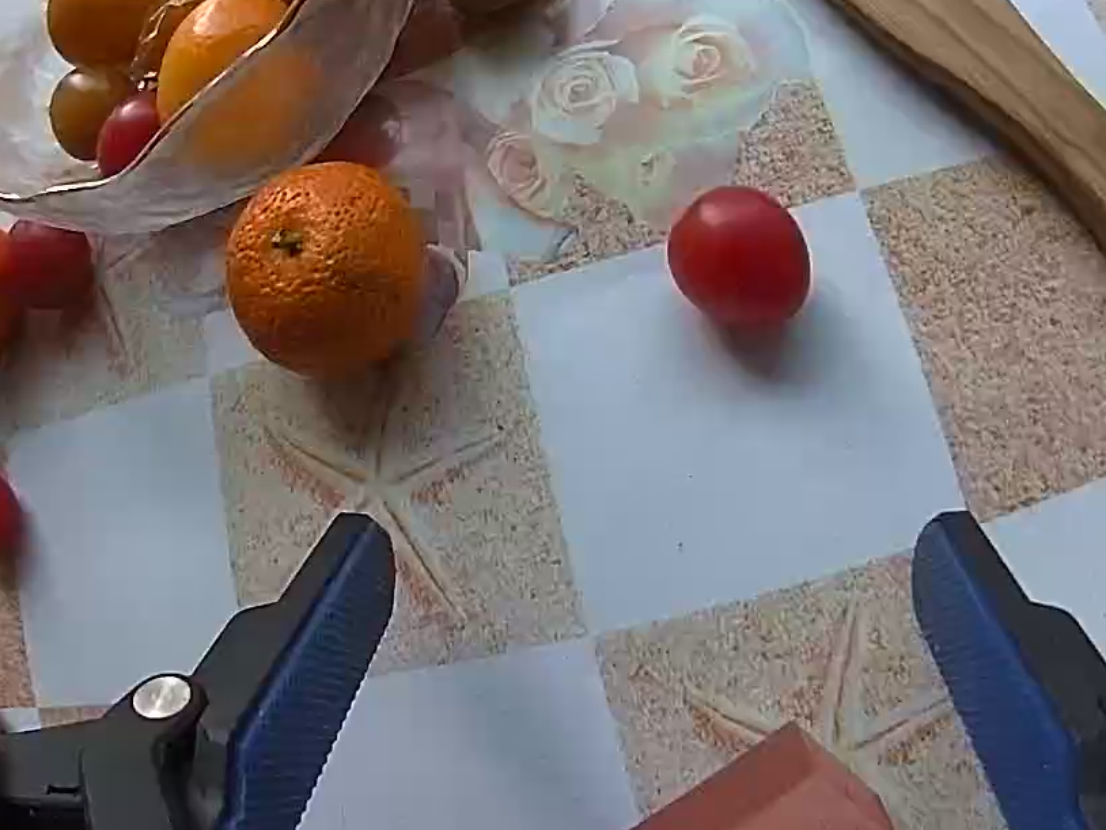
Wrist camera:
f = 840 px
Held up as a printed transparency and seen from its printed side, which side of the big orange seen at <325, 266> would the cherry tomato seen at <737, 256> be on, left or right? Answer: right
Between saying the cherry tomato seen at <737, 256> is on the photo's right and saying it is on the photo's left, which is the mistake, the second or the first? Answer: the second
